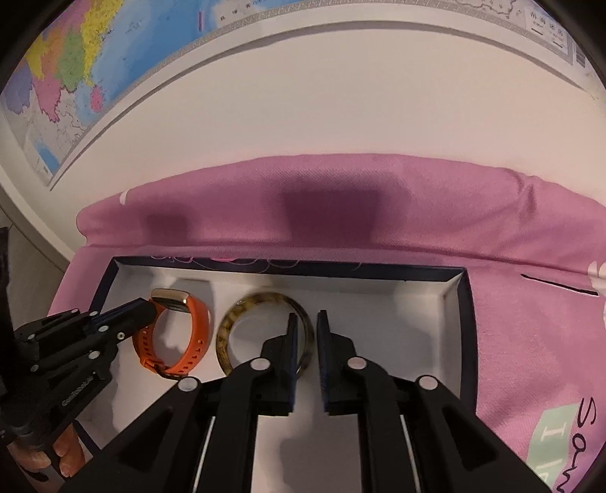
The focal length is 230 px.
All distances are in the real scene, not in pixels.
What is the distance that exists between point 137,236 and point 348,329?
29.3cm

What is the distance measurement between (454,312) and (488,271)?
1.67 inches

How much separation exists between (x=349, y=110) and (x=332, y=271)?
0.105m

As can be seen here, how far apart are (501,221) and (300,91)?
6.79 inches

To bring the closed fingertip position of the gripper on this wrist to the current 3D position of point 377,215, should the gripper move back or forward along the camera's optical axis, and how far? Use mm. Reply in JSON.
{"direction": "forward", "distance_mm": 33}

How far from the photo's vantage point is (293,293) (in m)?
0.143

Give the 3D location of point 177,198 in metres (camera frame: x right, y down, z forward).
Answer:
(-0.131, -0.066, 0.208)

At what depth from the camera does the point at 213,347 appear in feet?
0.450

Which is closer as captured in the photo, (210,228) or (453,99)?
(453,99)

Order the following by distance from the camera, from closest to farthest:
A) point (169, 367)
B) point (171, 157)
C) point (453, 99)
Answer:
point (453, 99) → point (169, 367) → point (171, 157)

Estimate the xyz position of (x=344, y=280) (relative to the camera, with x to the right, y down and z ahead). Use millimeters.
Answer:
(22, 10, 126)

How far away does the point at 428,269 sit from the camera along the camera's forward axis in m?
0.106

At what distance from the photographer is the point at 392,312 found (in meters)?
0.124

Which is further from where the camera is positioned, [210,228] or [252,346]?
[210,228]

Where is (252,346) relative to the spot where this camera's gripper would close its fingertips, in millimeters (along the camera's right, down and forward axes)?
(-33, 15, 4)

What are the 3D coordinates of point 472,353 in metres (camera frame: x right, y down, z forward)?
(0.076, 0.041, 0.078)

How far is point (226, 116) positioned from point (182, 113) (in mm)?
44

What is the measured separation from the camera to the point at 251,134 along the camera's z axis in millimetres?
158

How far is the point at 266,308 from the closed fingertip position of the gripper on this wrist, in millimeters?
31

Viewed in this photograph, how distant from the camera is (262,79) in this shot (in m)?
0.117

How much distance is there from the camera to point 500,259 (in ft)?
0.479

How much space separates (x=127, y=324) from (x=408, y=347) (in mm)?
171

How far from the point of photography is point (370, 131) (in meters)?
0.136

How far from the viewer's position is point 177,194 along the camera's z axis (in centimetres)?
20.5

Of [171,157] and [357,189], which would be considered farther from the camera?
[171,157]

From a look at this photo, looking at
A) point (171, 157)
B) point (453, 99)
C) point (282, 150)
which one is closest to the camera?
point (453, 99)

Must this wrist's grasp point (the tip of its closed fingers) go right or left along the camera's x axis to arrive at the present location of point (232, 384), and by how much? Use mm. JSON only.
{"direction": "left", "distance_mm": 23}
